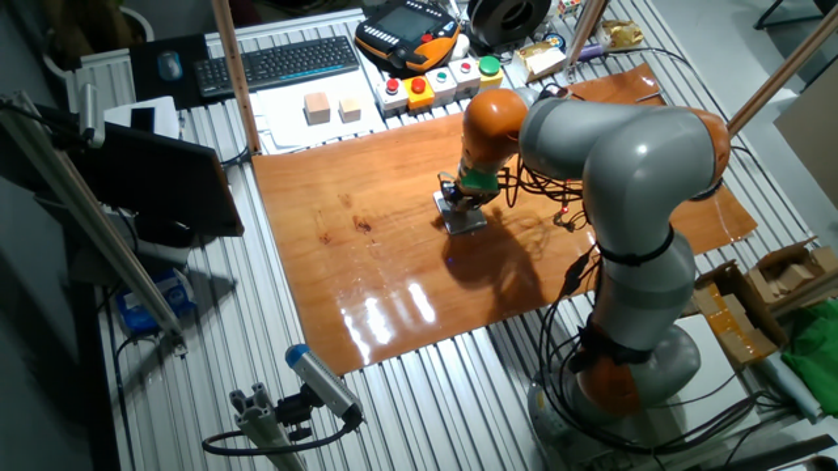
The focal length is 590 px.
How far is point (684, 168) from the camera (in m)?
0.77
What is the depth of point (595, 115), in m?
0.92
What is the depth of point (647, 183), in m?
0.76
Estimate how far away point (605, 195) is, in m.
0.79
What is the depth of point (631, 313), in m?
0.90
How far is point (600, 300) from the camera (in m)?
0.95
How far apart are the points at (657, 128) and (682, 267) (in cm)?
21.2
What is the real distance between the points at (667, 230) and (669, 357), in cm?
26.6
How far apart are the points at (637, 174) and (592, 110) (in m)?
0.20
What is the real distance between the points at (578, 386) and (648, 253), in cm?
28.4
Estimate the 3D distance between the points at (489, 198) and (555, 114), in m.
0.50
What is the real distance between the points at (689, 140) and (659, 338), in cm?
31.5
